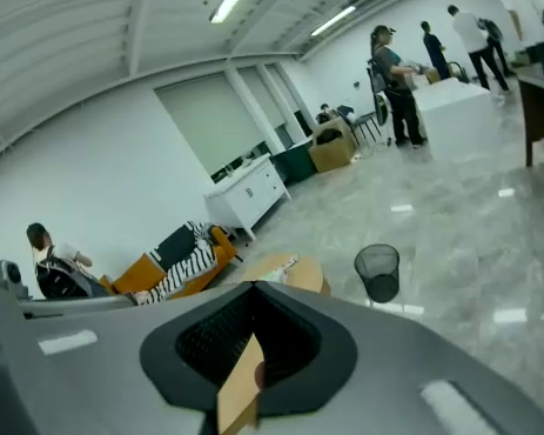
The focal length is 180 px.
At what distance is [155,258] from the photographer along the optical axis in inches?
72.94

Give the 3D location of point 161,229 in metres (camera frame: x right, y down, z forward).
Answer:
(-1.347, 0.178, 1.962)

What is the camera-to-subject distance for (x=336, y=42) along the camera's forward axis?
3375 mm

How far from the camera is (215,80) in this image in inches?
103.56

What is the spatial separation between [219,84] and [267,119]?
1166 millimetres

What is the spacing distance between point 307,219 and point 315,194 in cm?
54.6

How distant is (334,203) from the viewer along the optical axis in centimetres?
200.7

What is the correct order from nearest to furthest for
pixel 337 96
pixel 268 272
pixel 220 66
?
pixel 268 272 → pixel 220 66 → pixel 337 96

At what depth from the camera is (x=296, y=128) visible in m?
3.899

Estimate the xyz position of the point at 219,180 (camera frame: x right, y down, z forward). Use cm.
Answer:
(-84.2, -58.4, 271.1)

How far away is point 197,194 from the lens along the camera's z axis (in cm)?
228.5

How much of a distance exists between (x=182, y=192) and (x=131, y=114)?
126.0 cm

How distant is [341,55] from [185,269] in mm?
5928

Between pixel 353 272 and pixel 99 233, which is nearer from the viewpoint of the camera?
pixel 353 272

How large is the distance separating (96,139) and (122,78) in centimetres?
84.2

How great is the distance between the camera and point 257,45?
287.1cm

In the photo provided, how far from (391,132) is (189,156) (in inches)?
136.72

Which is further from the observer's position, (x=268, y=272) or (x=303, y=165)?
(x=303, y=165)

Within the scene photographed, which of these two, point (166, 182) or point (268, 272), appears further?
point (166, 182)

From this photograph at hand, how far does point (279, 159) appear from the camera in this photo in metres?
2.899

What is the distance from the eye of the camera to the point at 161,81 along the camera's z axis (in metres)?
1.867

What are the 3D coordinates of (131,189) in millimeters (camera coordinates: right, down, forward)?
(-1657, -290, 1720)

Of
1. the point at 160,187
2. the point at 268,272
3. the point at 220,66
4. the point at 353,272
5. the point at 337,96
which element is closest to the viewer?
the point at 268,272
